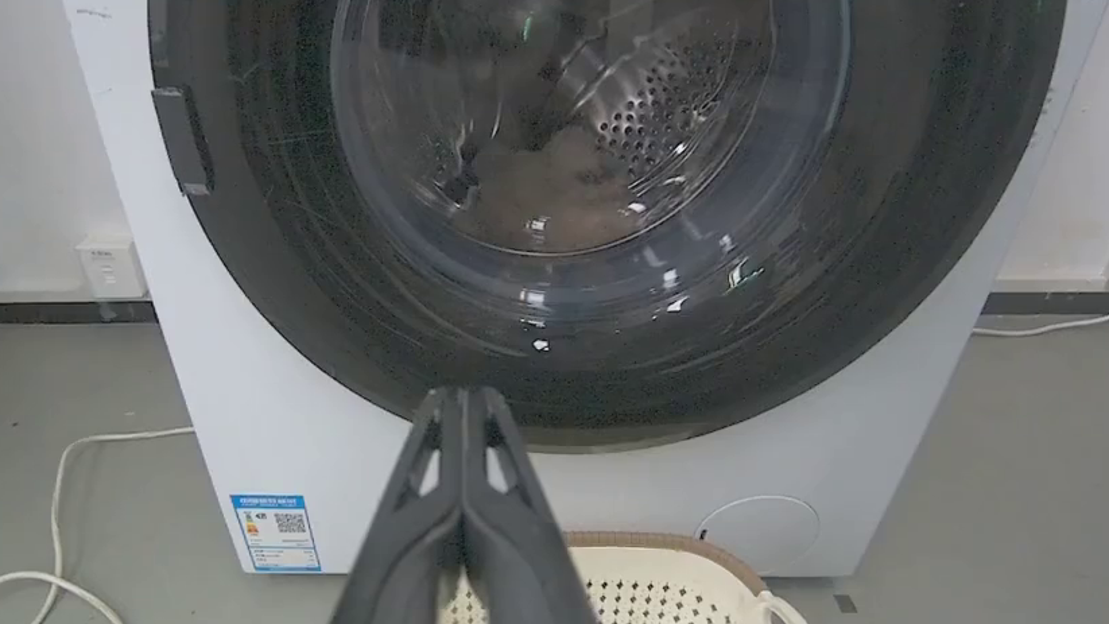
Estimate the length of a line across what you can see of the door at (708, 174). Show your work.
Actual size ≈ 48.9 cm
Edges: (174, 174), (1012, 174)
Size in pixels = 1012 − 174 = 838 px
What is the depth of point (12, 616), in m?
0.680
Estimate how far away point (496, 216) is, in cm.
48.6
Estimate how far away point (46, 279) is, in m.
1.139
